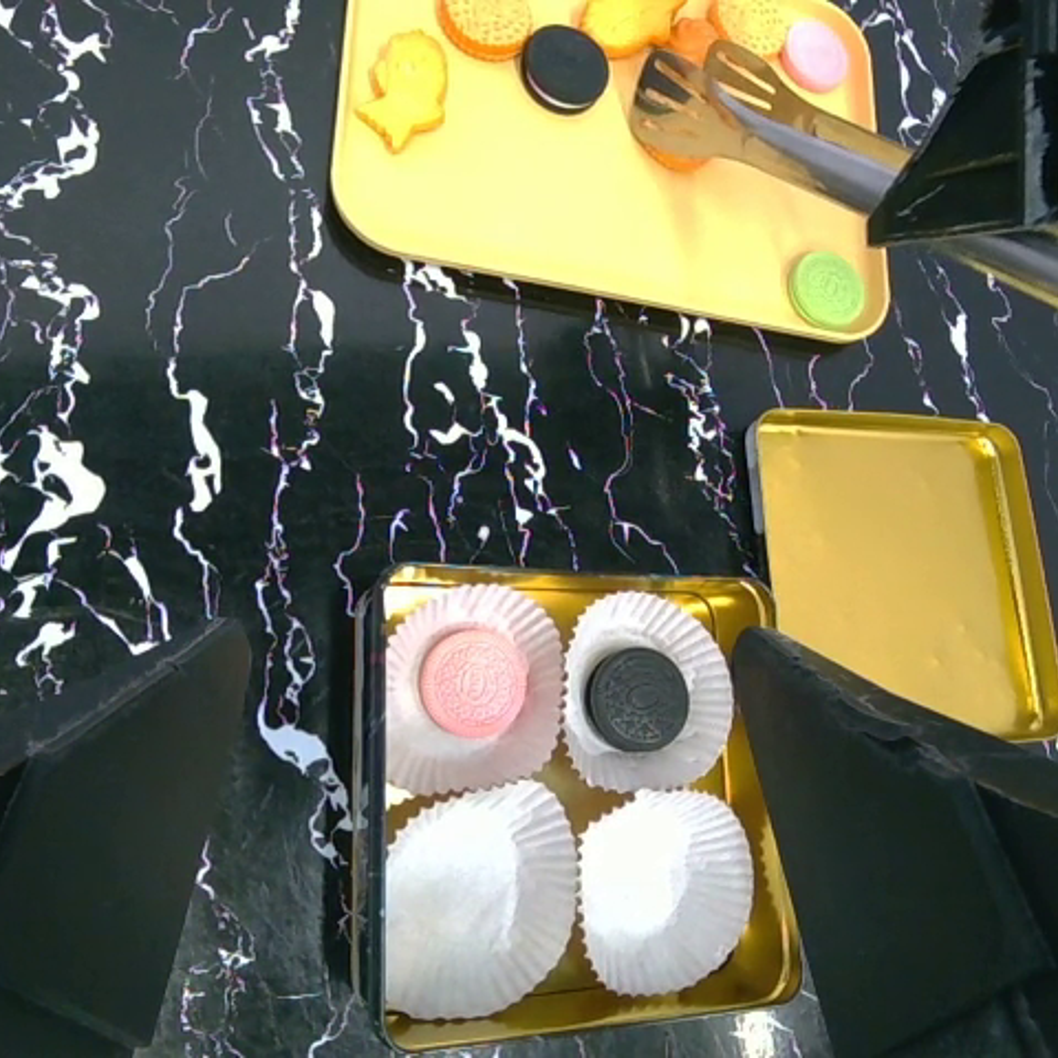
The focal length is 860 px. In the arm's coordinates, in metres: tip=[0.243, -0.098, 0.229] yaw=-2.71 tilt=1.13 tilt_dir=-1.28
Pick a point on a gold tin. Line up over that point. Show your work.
Gold tin: pixel (759, 975)
Spot straight below the gripper: (335, 705)
Gap right in the picture ≈ 0.173 m
Gap up in the picture ≈ -0.105 m
Picture right, in the arm's axes = (cos(yaw), sin(yaw)) = (cos(-2.71), sin(-2.71)) = (-0.908, -0.418)
Picture up, in the arm's axes = (-sin(yaw), cos(yaw)) = (0.418, -0.908)
Move = gap right × picture right + gap up × picture up = 0.173 × (-0.908, -0.418) + (-0.105) × (0.418, -0.908) = (-0.201, 0.023) m
Goal = tip + move = (0.243, -0.098) + (-0.201, 0.023) = (0.042, -0.075) m
Distance to move = √((-0.201)² + 0.023²) = 0.202 m
Already lined up (within 0.02 m)? 0.202 ≥ 0.02, so no
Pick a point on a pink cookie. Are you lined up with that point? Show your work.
Pink cookie: pixel (470, 671)
Spot straight below the gripper: (335, 705)
Gap right in the picture ≈ 0.052 m
Gap up in the picture ≈ 0.015 m
Picture right, in the arm's axes = (cos(yaw), sin(yaw)) = (cos(-2.71), sin(-2.71)) = (-0.908, -0.418)
Picture up, in the arm's axes = (-sin(yaw), cos(yaw)) = (0.418, -0.908)
Move = gap right × picture right + gap up × picture up = 0.052 × (-0.908, -0.418) + 0.015 × (0.418, -0.908) = (-0.041, -0.035) m
Goal = tip + move = (0.243, -0.098) + (-0.041, -0.035) = (0.202, -0.133) m
Distance to move = √((-0.041)² + (-0.035)²) = 0.054 m
Lined up (within 0.02 m)? 0.054 ≥ 0.02, so no
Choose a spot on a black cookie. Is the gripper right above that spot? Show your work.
Black cookie: pixel (638, 695)
Spot straight below the gripper: (335, 705)
Gap right in the picture ≈ 0.123 m
Gap up in the picture ≈ 0.007 m
Picture right, in the arm's axes = (cos(yaw), sin(yaw)) = (cos(-2.71), sin(-2.71)) = (-0.908, -0.418)
Picture up, in the arm's axes = (-sin(yaw), cos(yaw)) = (0.418, -0.908)
Move = gap right × picture right + gap up × picture up = 0.123 × (-0.908, -0.418) + 0.007 × (0.418, -0.908) = (-0.109, -0.058) m
Goal = tip + move = (0.243, -0.098) + (-0.109, -0.058) = (0.134, -0.156) m
Distance to move = √((-0.109)² + (-0.058)²) = 0.123 m
Lined up (within 0.02 m)? 0.123 ≥ 0.02, so no
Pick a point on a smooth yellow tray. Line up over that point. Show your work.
Smooth yellow tray: pixel (521, 192)
Spot straight below the gripper: (335, 705)
Gap right in the picture ≈ 0.076 m
Gap up in the picture ≈ 0.253 m
Picture right, in the arm's axes = (cos(yaw), sin(yaw)) = (cos(-2.71), sin(-2.71)) = (-0.908, -0.418)
Picture up, in the arm's axes = (-sin(yaw), cos(yaw)) = (0.418, -0.908)
Move = gap right × picture right + gap up × picture up = 0.076 × (-0.908, -0.418) + 0.253 × (0.418, -0.908) = (0.037, -0.261) m
Goal = tip + move = (0.243, -0.098) + (0.037, -0.261) = (0.280, -0.359) m
Distance to move = √(0.037² + (-0.261)²) = 0.264 m
Already lined up (within 0.02 m)? 0.264 ≥ 0.02, so no
